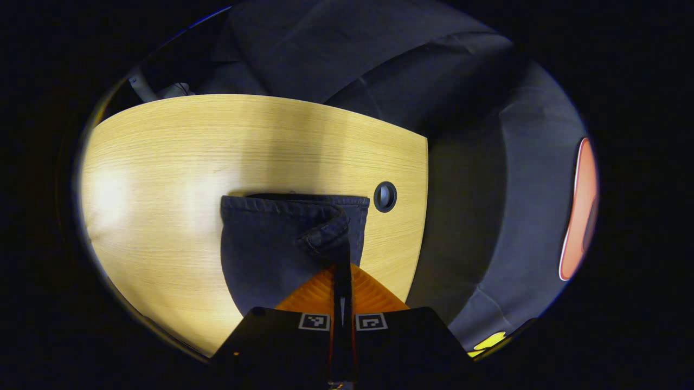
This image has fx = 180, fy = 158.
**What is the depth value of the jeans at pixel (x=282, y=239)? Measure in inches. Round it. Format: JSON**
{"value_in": 7}

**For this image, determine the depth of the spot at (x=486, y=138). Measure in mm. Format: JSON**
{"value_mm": 197}

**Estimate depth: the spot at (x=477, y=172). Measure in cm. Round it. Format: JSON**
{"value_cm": 23}

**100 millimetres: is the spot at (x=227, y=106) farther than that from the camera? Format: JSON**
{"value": true}

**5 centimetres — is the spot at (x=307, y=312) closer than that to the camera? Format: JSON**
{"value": false}

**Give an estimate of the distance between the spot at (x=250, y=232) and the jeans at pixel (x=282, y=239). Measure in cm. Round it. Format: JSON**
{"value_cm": 4}

